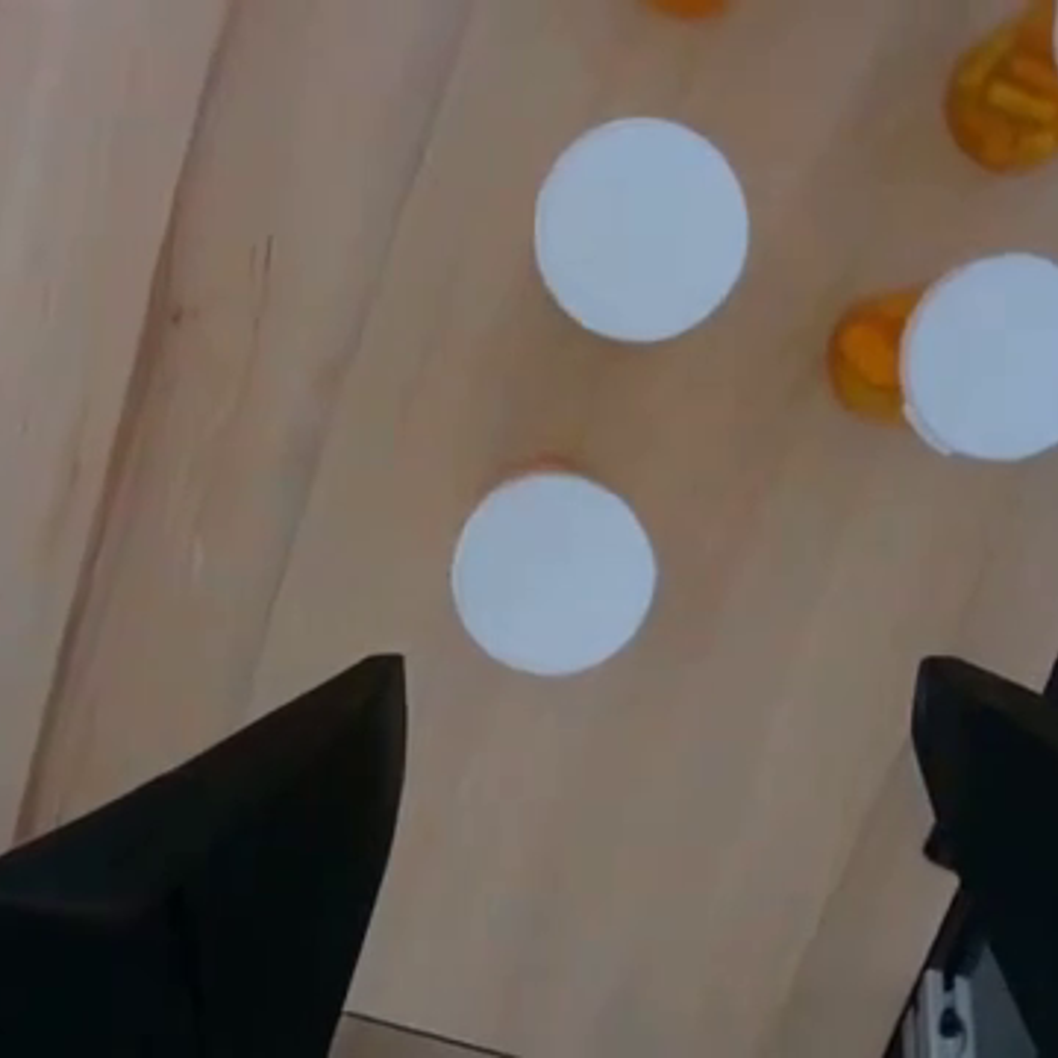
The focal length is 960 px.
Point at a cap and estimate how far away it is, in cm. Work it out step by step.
Pixel: (556, 574)
Edge pixels: (479, 647), (625, 501)
Size in pixels = sqrt((625 - 479)**2 + (647 - 501)**2) = 206 px
Actual size ~ 4.6 cm
Depth = focal length * actual size / size in pixels = 960 * 4.6 / 206 = 21.4 cm
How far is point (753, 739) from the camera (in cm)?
30.0
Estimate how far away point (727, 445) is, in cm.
28.0
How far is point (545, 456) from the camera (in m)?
0.274
